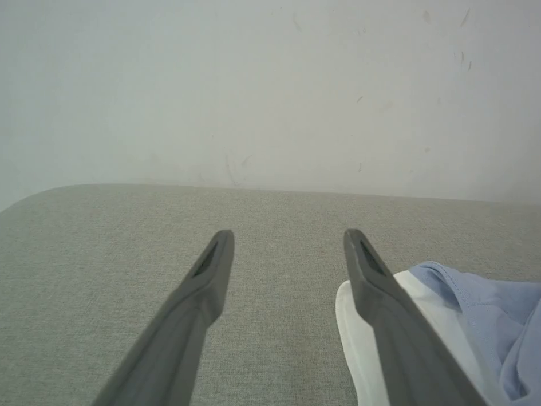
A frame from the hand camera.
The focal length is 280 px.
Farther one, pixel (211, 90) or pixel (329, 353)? pixel (211, 90)
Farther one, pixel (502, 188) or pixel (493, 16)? pixel (502, 188)
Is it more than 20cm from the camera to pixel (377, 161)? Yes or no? Yes
